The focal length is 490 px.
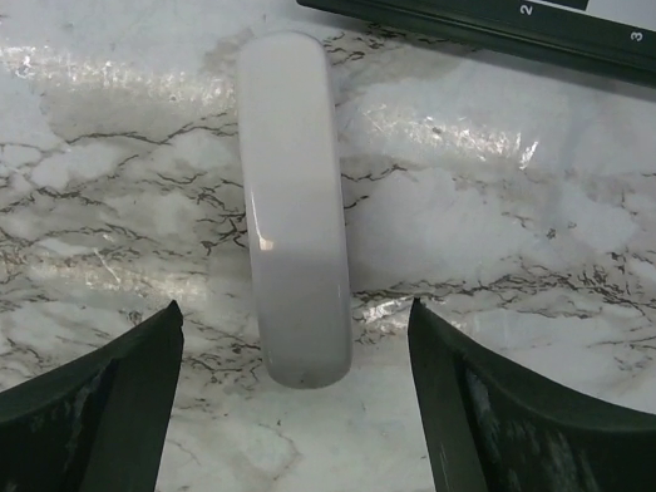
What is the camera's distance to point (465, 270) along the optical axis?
0.191 m

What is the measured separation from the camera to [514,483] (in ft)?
0.238

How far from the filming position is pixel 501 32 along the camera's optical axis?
153mm

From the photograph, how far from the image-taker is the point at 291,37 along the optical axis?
0.451ft

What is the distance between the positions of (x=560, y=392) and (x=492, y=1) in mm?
119

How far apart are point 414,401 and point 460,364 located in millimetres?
113

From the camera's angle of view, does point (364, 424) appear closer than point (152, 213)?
No

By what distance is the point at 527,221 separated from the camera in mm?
188

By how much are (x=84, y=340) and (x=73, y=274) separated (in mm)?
28

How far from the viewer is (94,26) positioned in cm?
16.8

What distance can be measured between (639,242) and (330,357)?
0.132 metres

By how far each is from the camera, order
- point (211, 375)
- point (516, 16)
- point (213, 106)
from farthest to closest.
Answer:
1. point (211, 375)
2. point (213, 106)
3. point (516, 16)

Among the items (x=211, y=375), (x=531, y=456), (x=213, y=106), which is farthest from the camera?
(x=211, y=375)

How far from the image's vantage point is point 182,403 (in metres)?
0.202

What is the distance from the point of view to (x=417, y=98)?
0.176 m

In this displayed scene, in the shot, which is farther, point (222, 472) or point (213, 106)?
point (222, 472)

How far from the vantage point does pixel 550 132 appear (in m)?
0.180

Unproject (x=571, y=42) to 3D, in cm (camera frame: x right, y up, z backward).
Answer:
(7.5, 6.3, -15.4)

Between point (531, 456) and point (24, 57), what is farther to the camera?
point (24, 57)

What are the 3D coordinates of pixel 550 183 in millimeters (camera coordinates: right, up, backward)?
(82, 23, -185)

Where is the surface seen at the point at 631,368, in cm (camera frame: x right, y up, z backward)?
(12.5, -5.0, -20.3)

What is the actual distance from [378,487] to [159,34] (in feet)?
0.659

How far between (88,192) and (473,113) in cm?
14.4
